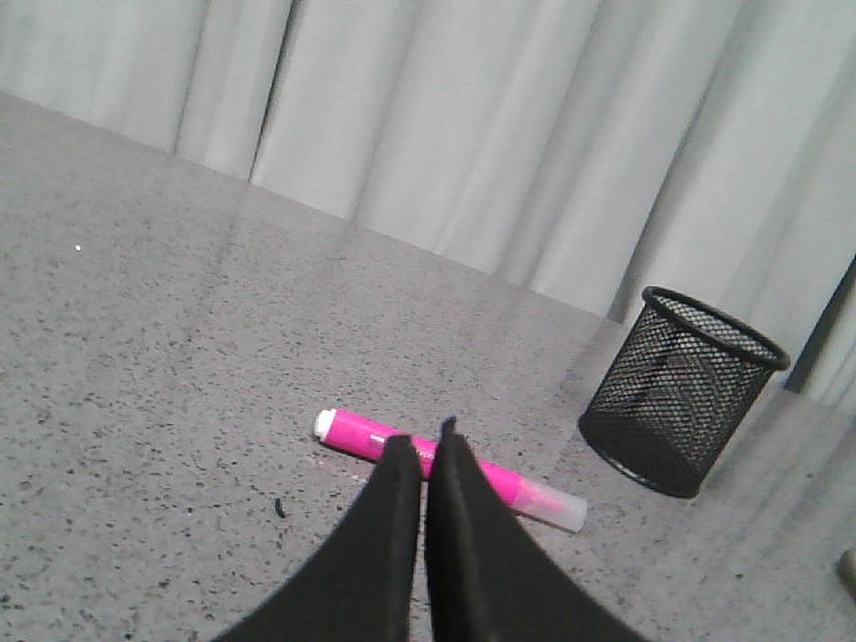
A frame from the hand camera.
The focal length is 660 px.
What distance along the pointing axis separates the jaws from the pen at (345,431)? 0.15 m.
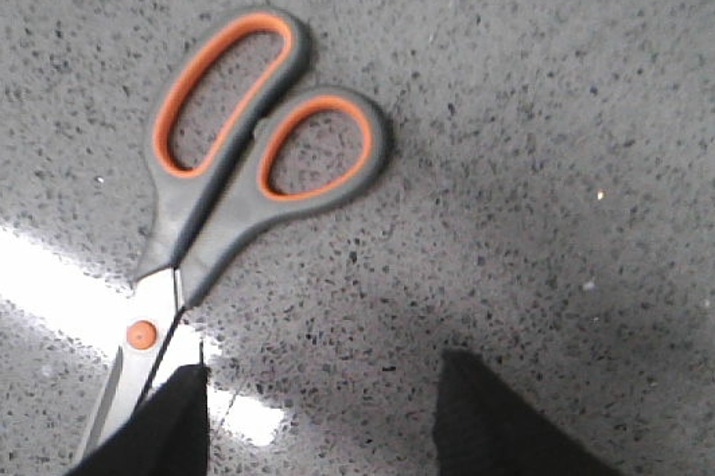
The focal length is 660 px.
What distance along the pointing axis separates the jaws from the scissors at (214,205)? 0.11 m.
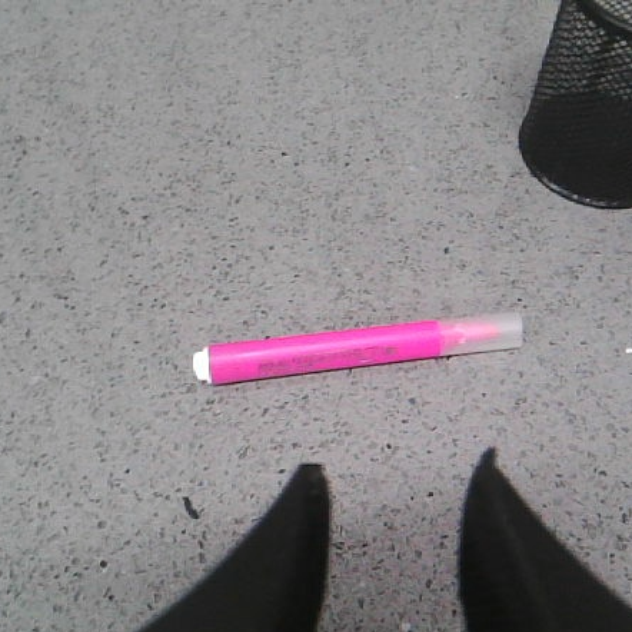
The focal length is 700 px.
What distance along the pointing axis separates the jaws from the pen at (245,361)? 0.15 m.
